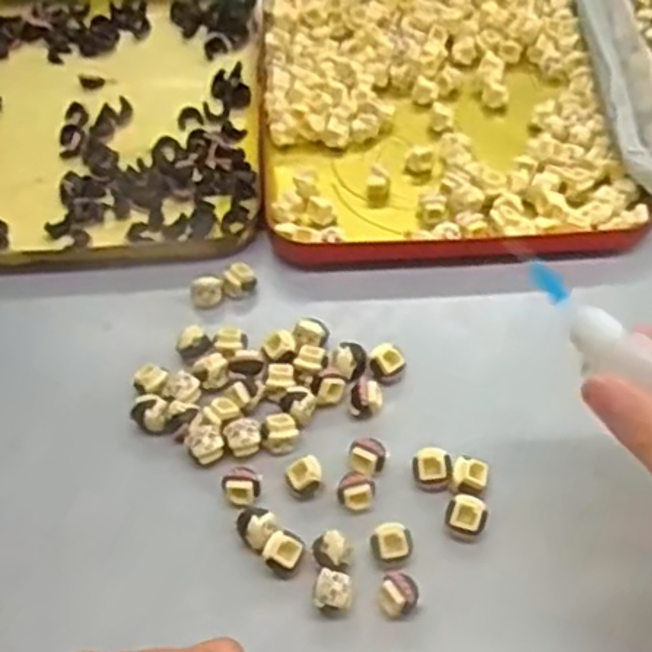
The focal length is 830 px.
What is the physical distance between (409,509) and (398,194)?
0.193 meters

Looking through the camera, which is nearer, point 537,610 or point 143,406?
point 537,610

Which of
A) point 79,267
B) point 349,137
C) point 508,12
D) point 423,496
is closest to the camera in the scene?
point 423,496

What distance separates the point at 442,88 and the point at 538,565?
302 mm

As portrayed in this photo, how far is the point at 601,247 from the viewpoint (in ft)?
1.427

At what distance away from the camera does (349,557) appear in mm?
331

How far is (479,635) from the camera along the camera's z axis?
0.313 meters

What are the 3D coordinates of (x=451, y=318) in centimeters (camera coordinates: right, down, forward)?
(6.2, -0.3, 41.7)

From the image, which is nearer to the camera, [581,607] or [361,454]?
[581,607]

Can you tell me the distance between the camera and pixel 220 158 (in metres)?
0.474

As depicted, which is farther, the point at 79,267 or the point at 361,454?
the point at 79,267

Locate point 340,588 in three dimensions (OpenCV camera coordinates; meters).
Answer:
(0.006, 0.101, 0.312)

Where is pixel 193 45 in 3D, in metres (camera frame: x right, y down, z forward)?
(-0.086, -0.179, 0.553)

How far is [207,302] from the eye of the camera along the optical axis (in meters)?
0.413

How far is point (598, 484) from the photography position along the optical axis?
353 millimetres

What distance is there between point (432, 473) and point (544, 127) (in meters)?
0.232

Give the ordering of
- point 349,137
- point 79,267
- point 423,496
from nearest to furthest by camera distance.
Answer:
point 423,496 < point 79,267 < point 349,137

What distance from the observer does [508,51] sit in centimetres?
53.7

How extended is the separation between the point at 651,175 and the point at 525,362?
0.123 meters

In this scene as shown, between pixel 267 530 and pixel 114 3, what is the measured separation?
1.303 ft

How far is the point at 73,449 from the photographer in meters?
0.372

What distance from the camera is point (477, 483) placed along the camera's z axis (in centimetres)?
34.5

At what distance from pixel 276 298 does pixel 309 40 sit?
0.198 metres
